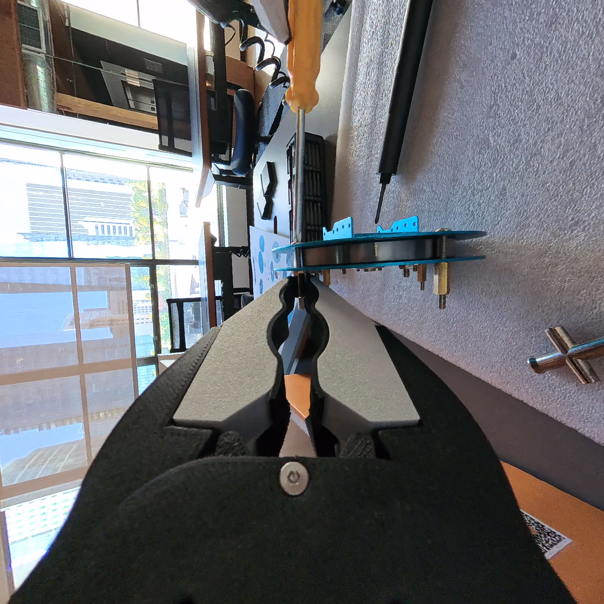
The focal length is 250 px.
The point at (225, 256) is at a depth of 1.34 metres.
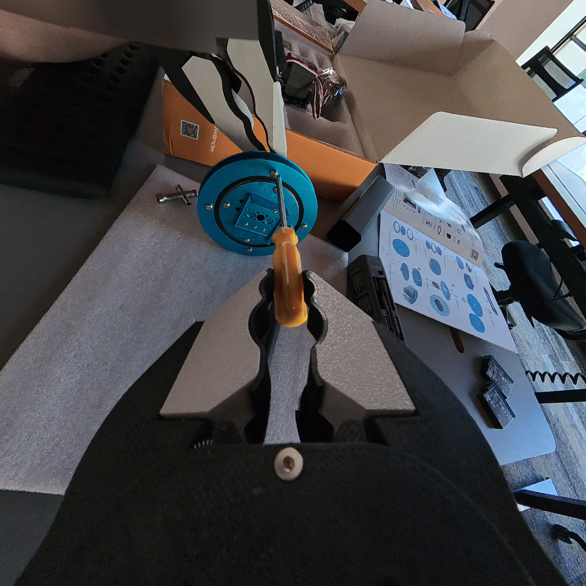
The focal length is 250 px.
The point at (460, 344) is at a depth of 0.41 metres.
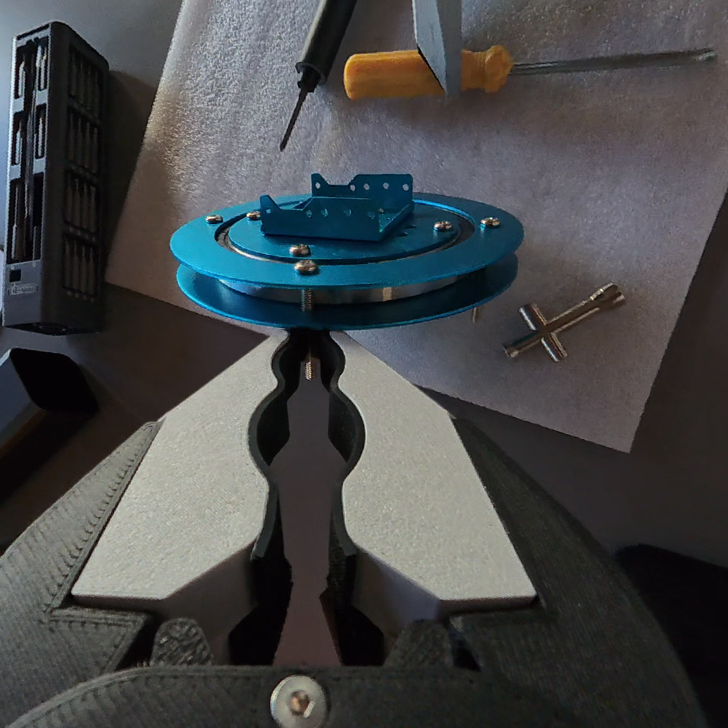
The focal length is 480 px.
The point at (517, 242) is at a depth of 0.15 metres.
